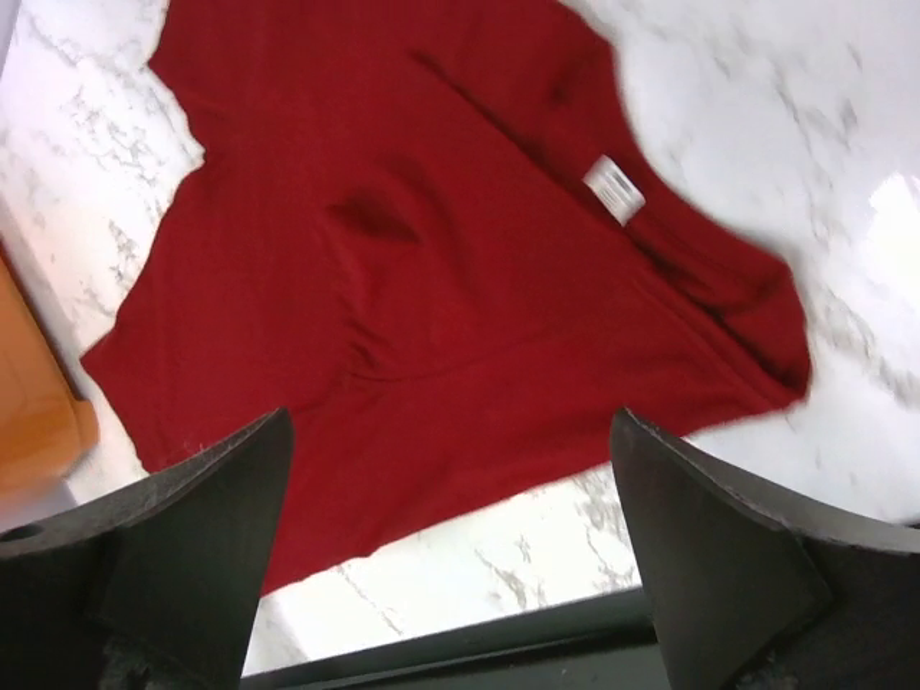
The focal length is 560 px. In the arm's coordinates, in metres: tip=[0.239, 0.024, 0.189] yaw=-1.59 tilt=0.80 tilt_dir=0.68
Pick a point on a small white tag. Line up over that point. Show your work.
Small white tag: pixel (605, 178)
Spot straight below the gripper: (637, 306)
Offset right in the picture ≈ -0.021 m
Offset up in the picture ≈ 0.064 m
Picture right, in the arm's axes = (cos(yaw), sin(yaw)) = (cos(-1.59), sin(-1.59)) = (-0.019, -1.000)
Picture up, in the arm's axes = (-sin(yaw), cos(yaw)) = (1.000, -0.019)
Move = offset right × picture right + offset up × picture up = -0.021 × (-0.019, -1.000) + 0.064 × (1.000, -0.019) = (0.064, 0.020) m
New position = tip + move = (0.239, 0.024) + (0.064, 0.020) = (0.303, 0.044) m
Length of the move = √(0.064² + 0.020²) = 0.067 m
Lined up to begin with (within 0.02 m)? 0.067 ≥ 0.02, so no
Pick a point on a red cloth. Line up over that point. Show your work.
Red cloth: pixel (388, 259)
Spot straight below the gripper: (637, 306)
Offset right in the picture ≈ -0.159 m
Offset up in the picture ≈ 0.014 m
Picture right, in the arm's axes = (cos(yaw), sin(yaw)) = (cos(-1.59), sin(-1.59)) = (-0.019, -1.000)
Picture up, in the arm's axes = (-sin(yaw), cos(yaw)) = (1.000, -0.019)
Move = offset right × picture right + offset up × picture up = -0.159 × (-0.019, -1.000) + 0.014 × (1.000, -0.019) = (0.017, 0.159) m
New position = tip + move = (0.239, 0.024) + (0.017, 0.159) = (0.256, 0.183) m
Length of the move = √(0.017² + 0.159²) = 0.160 m
Lined up to begin with (within 0.02 m)? 0.160 ≥ 0.02, so no
